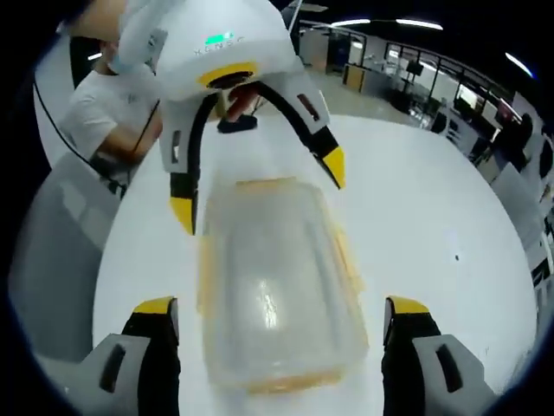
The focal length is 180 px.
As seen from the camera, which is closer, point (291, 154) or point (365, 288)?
point (365, 288)

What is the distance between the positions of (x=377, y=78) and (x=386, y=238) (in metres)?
4.670

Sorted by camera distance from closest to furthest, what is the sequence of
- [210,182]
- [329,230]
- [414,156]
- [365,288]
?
[365,288] < [329,230] < [210,182] < [414,156]

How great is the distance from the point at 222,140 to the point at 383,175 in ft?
1.155

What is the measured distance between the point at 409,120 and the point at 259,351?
4248 millimetres

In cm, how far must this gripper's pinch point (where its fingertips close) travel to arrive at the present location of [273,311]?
6.5

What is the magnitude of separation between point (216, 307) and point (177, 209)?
0.110 m

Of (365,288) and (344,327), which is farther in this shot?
(365,288)

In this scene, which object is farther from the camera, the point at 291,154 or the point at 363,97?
the point at 363,97

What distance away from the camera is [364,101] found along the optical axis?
2979 mm

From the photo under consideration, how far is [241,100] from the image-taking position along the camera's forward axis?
0.454 feet

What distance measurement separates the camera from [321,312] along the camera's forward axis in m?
0.170

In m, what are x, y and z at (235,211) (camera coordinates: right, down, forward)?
(-0.062, -0.004, 0.253)

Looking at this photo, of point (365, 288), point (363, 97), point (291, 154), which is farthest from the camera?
point (363, 97)

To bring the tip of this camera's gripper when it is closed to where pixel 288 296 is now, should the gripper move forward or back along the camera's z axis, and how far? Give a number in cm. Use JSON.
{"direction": "forward", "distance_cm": 5.4}

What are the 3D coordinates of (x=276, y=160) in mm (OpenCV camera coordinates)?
(-6, -97, 328)

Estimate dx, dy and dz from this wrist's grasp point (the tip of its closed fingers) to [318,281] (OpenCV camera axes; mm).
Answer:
(32, 20, 66)

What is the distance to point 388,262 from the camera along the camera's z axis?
0.206 meters

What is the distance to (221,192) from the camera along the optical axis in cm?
27.5

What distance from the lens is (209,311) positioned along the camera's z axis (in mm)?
167

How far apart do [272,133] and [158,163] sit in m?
0.271

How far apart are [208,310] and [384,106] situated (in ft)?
14.518

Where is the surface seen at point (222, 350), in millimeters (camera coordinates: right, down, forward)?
(-58, 139, 141)

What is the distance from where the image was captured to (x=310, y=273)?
0.653ft

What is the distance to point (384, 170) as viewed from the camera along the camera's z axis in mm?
328

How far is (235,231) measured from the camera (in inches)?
9.14

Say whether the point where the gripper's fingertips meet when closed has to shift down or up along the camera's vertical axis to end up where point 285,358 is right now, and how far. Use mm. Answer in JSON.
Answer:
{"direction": "down", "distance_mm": 85}
